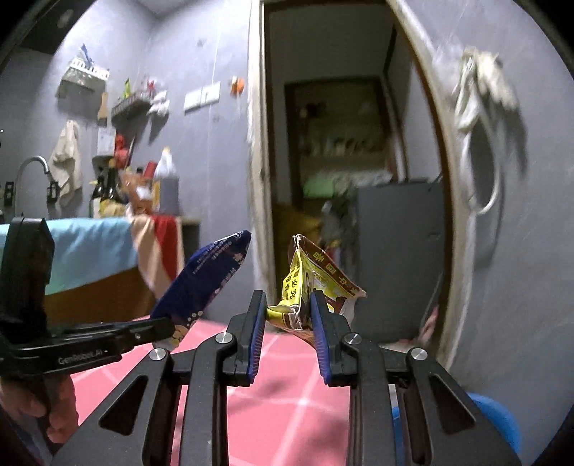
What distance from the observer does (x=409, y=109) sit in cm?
120.7

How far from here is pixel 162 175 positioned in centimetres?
62.2

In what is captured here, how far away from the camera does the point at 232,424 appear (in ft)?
0.59

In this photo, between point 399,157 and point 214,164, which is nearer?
point 214,164

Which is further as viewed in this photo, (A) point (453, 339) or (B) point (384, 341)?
(B) point (384, 341)

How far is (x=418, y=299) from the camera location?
951 mm

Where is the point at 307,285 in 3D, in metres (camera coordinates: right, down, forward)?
(0.013, 0.026, 0.122)

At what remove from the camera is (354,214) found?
3.388ft

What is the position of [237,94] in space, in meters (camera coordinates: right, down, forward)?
(-0.179, -0.544, 0.690)

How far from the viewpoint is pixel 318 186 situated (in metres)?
1.77

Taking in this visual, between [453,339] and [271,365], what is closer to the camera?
[271,365]

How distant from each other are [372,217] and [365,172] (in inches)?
40.19

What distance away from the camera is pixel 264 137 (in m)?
0.72

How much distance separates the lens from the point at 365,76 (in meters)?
1.63

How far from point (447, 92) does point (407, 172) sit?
114.8 centimetres

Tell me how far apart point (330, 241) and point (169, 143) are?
133.8 centimetres

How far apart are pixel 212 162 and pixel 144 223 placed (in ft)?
1.15
